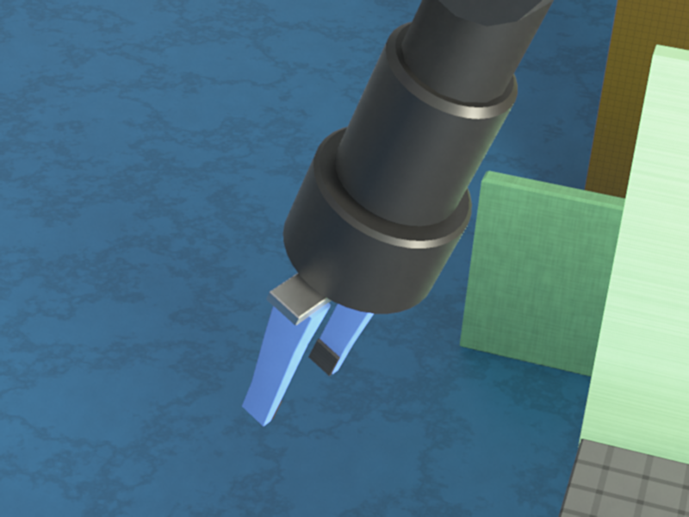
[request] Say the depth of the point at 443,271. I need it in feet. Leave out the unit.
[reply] 8.5
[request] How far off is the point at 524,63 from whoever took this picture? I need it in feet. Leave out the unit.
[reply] 10.9
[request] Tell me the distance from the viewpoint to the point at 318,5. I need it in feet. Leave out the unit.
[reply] 11.6
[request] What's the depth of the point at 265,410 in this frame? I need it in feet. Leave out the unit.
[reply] 2.4
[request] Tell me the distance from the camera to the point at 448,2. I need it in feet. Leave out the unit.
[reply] 1.8
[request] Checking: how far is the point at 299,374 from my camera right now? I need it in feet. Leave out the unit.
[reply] 7.6
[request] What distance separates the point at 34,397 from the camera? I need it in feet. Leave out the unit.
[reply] 7.3
